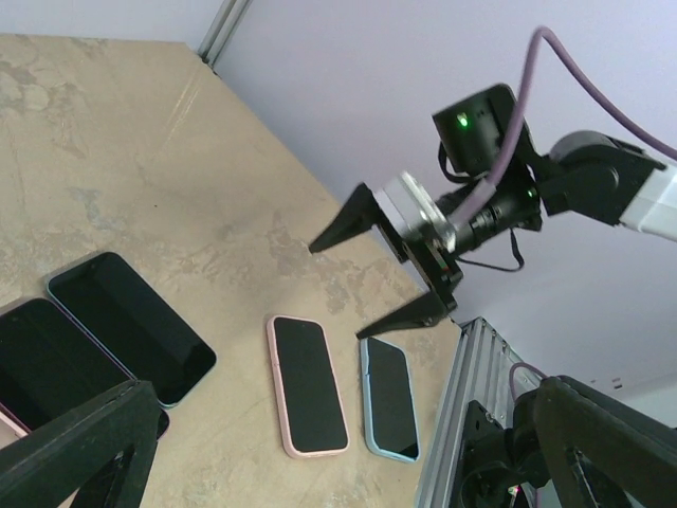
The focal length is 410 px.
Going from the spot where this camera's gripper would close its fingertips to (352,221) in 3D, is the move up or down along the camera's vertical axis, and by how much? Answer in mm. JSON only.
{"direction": "up", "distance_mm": 64}

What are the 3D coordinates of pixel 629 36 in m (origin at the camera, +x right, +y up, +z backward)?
(0.390, 0.294, -0.550)

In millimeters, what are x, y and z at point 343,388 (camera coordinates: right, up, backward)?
(4, -155, -480)

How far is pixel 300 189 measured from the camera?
0.68m

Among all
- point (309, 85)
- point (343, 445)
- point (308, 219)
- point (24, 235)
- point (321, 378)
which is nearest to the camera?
point (24, 235)

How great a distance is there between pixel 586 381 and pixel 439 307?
63.6cm

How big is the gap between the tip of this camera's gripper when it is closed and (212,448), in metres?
0.30

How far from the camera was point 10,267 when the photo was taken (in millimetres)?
329

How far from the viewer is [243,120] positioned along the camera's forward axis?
694mm

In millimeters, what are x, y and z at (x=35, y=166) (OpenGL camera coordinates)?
(-295, 86, -396)

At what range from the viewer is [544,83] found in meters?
0.61

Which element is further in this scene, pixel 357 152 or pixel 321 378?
pixel 357 152

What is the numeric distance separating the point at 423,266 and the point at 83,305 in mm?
284

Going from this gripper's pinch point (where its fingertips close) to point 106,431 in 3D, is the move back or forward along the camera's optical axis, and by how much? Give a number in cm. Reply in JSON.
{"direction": "back", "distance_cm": 1.9}

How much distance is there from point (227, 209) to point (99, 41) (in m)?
0.31

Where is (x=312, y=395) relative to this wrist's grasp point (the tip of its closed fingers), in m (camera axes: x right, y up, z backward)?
(-0.030, -0.112, -0.335)

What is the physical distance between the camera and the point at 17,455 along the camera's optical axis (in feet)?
0.20

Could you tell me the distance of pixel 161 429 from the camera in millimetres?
324

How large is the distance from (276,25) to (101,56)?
0.30 meters

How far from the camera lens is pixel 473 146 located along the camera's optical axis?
0.36 m

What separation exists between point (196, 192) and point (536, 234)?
0.55 meters

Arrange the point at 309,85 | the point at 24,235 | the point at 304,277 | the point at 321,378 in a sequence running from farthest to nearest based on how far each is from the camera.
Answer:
the point at 309,85, the point at 304,277, the point at 321,378, the point at 24,235

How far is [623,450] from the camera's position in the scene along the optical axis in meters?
0.07

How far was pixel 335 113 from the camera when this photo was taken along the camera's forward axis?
2.442 ft

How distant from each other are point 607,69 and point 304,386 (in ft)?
1.94

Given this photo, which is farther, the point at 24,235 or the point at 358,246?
the point at 358,246

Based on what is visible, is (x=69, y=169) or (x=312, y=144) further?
(x=312, y=144)
